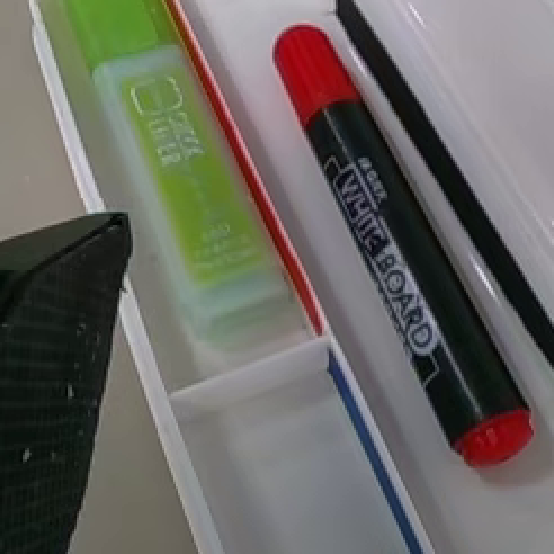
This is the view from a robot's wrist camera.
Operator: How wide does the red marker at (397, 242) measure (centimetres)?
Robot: 1.7 cm.
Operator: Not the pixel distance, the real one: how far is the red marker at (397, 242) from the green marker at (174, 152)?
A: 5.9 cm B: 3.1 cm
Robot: A: 5.9 cm
